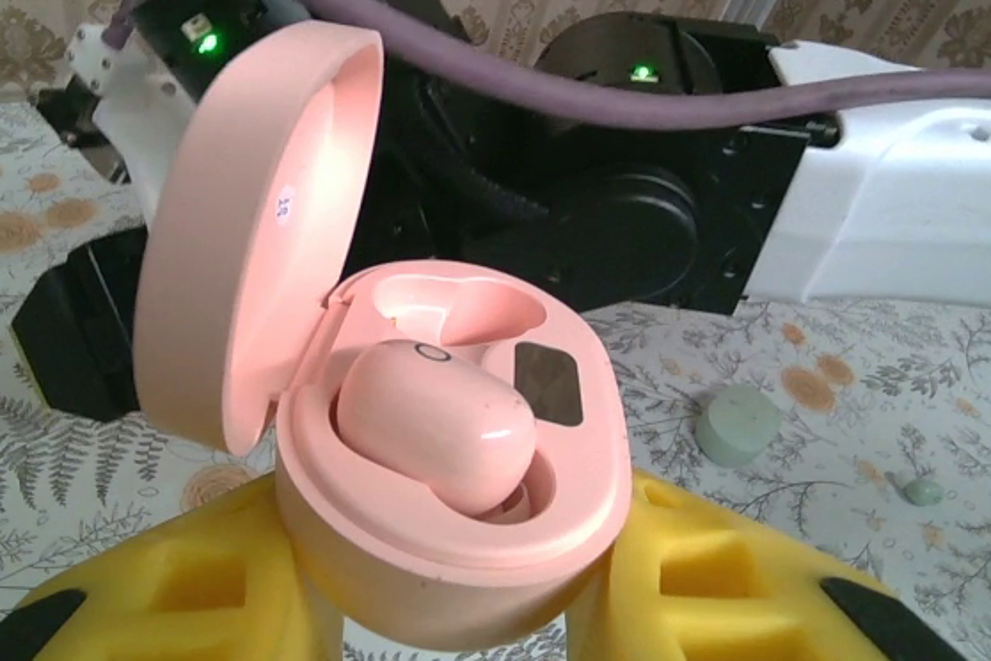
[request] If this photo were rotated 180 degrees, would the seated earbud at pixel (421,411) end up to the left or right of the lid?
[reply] left
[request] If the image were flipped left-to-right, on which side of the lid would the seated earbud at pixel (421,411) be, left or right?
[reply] left
